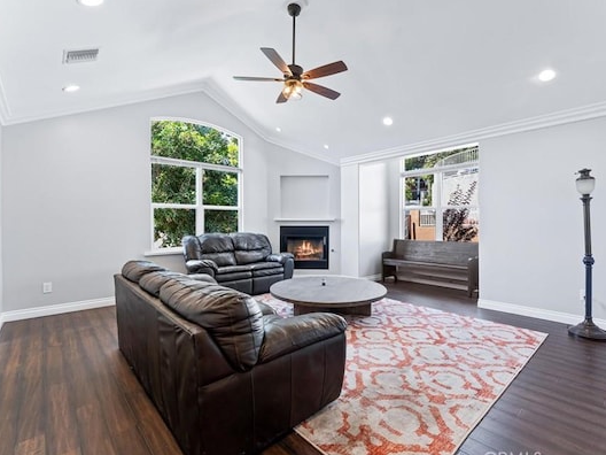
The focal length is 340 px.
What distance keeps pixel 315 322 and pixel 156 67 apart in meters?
3.90

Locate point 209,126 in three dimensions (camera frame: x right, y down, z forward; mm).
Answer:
(-1733, -1880, 6350)

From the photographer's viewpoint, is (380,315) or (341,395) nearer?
(341,395)

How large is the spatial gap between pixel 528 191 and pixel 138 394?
15.5 feet

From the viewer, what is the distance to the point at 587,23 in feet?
8.92

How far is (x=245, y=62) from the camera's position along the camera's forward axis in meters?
4.58

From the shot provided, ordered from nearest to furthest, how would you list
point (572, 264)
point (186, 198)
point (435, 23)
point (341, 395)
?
point (341, 395)
point (435, 23)
point (572, 264)
point (186, 198)

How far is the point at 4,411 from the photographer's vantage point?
233 cm

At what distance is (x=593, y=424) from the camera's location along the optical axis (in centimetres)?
196

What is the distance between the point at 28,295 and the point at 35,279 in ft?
0.70

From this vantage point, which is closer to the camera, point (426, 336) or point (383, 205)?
point (426, 336)

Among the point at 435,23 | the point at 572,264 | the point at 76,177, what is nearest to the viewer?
the point at 435,23

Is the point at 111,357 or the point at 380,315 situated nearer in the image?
the point at 111,357

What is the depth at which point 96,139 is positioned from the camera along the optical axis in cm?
504

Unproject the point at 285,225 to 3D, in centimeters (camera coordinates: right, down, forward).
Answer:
(-36, -4, 715)

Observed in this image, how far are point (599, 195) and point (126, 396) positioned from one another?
498 cm

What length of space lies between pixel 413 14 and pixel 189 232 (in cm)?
483

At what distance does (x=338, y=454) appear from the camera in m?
1.78

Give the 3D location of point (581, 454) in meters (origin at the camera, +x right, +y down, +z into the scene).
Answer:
(1.48, 1.20, 1.73)

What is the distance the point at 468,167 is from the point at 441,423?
4924 millimetres

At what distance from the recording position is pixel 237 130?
663cm

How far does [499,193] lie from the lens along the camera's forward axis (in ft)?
14.7

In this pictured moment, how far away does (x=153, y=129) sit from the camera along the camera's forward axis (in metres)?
5.73
